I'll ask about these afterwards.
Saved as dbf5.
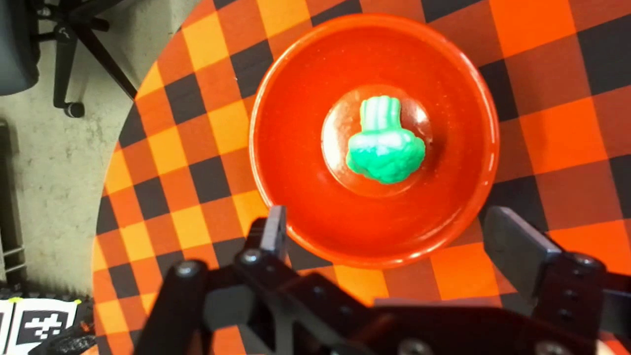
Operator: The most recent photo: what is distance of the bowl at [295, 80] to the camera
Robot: It's 252 millimetres away.
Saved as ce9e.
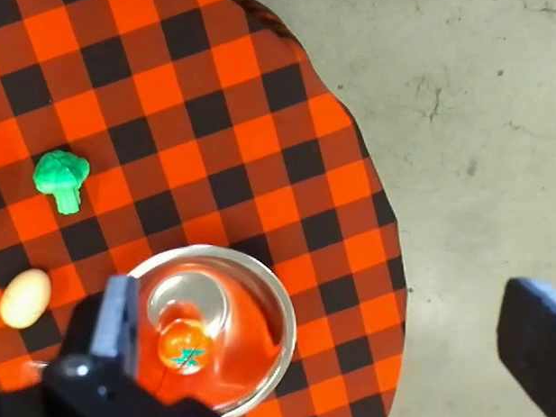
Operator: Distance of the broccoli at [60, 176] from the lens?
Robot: The depth is 583 millimetres.
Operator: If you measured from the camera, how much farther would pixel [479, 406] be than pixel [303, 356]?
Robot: Around 1016 millimetres deeper.
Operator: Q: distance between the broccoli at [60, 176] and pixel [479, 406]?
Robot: I get 1481 millimetres.
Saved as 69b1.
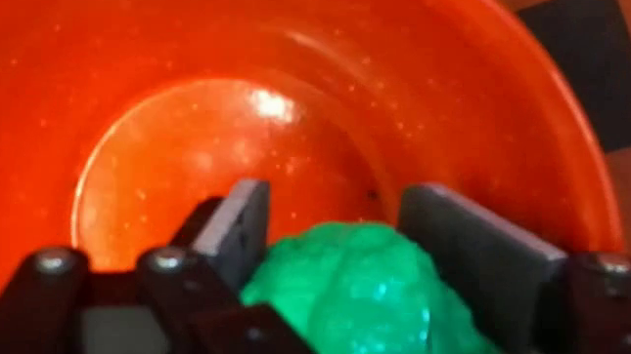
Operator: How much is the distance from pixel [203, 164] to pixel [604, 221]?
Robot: About 99 millimetres apart.
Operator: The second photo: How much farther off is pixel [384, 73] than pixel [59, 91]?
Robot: It's 824 millimetres farther away.
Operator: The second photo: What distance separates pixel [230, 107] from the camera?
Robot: I'd say 655 millimetres.
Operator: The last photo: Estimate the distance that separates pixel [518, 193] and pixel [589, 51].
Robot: About 40 millimetres, straight-line.
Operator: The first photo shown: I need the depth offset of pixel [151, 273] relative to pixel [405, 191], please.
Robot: 136 millimetres, approximately.
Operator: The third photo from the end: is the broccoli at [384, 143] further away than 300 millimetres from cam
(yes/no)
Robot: no
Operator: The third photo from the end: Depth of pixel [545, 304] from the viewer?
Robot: Around 89 millimetres.
